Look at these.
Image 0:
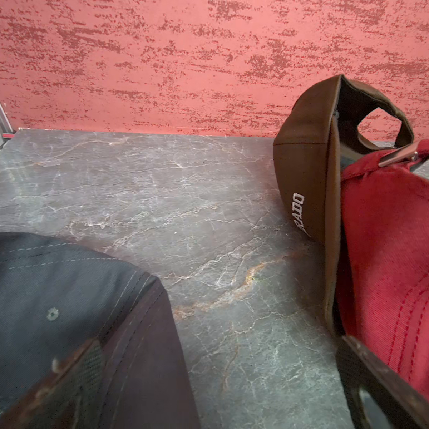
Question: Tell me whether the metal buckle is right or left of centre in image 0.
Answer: right

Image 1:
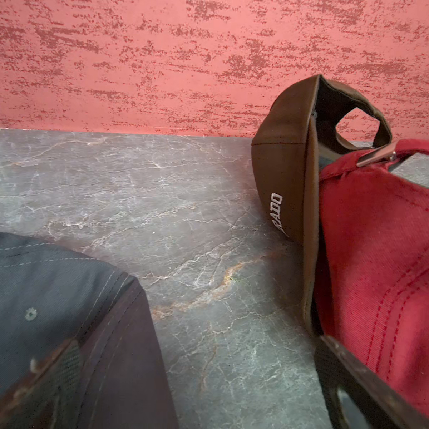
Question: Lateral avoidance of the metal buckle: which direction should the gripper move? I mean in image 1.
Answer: left

